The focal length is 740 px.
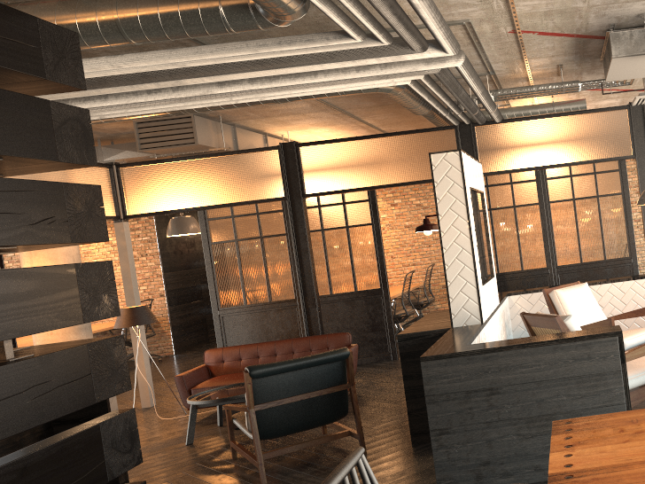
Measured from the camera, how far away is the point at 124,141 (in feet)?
34.0

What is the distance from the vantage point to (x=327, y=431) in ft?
21.5

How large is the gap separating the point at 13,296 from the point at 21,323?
0.40 ft

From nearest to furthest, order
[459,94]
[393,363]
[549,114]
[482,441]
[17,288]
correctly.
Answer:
[17,288], [482,441], [459,94], [549,114], [393,363]

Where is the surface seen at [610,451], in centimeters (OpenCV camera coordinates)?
(82, 63, 207)

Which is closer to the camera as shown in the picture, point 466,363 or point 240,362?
point 466,363

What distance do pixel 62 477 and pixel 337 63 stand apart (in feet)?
9.31

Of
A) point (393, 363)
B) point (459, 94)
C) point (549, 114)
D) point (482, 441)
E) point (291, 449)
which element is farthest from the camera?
point (393, 363)

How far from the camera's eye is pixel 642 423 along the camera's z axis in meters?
2.28

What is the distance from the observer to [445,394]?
4297mm

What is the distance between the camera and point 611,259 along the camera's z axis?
29.1 ft

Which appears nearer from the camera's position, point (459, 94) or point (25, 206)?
point (25, 206)

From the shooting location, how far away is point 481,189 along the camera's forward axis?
6.37 m

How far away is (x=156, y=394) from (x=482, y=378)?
688cm

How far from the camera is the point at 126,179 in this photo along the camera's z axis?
31.3ft

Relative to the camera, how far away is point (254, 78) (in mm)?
5722

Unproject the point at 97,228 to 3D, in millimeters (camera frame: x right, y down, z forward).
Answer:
(-1046, -66, 4364)

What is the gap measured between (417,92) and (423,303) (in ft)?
21.2

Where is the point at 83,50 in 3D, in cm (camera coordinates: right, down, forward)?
(-156, -134, 617)

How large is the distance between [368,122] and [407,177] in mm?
1815

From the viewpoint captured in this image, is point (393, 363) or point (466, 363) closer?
point (466, 363)

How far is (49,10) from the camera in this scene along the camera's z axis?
15.4ft

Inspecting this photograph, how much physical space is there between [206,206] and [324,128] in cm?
200
